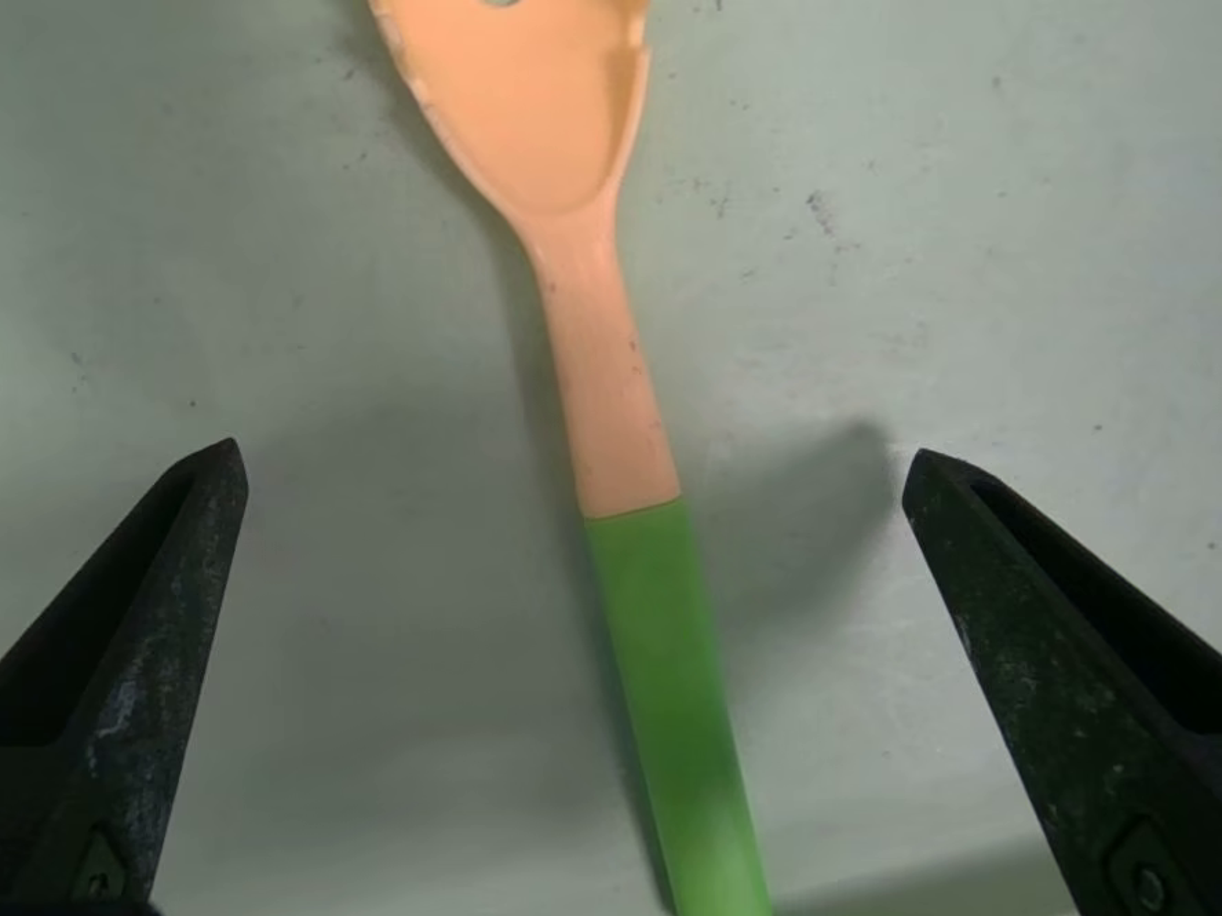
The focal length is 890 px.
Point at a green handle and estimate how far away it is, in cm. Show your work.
Position in the image: (645, 546)
Endpoints: (638, 748), (731, 727)
Apparent span = √((731 - 638)² + (748 - 727)²) = 95 px
Real span ≈ 1.4 cm
Depth = focal length · real span / apparent span = 890 · 1.4 / 95 = 13.1 cm
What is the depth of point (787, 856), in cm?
14.4
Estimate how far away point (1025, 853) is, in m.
0.14
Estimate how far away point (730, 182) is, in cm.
12.6
